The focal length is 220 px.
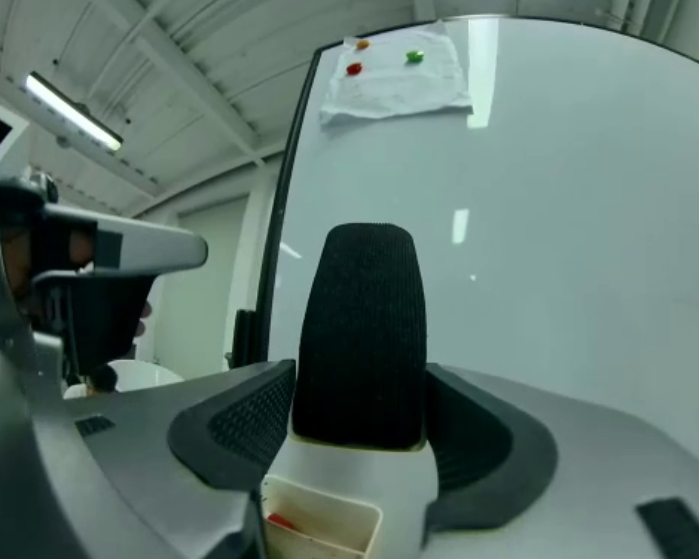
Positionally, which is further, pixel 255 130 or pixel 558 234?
pixel 255 130

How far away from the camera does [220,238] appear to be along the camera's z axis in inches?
91.10

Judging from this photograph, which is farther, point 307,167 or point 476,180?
point 307,167

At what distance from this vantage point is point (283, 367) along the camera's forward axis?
10.0cm

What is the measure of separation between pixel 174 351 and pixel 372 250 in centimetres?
308.9

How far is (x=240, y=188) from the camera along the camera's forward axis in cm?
225.0

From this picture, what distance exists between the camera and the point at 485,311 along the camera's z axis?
15.6 centimetres

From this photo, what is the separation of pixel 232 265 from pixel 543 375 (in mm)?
2413

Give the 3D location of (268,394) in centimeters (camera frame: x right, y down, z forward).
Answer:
(-3.2, 4.6, 8.3)

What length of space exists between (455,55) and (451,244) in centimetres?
32.4

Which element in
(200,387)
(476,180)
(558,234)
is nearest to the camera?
(200,387)

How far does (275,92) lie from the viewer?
145.2 centimetres

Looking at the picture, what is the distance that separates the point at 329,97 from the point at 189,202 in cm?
323.1

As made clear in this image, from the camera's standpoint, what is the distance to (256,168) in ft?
6.97

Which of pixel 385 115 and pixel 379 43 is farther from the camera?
pixel 379 43

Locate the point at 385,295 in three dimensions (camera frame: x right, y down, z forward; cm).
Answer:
(1.7, 0.8, 10.5)

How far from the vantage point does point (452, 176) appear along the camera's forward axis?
0.19m

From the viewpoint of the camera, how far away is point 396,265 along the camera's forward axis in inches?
4.33

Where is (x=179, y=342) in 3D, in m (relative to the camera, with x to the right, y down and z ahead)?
(-1.947, 0.770, 2.245)

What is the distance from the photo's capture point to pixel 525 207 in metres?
0.16

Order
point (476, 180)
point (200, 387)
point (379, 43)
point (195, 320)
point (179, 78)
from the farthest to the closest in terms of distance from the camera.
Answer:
point (195, 320) > point (179, 78) > point (379, 43) > point (476, 180) > point (200, 387)

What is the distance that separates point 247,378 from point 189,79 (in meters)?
2.20

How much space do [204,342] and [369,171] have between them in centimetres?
252.4
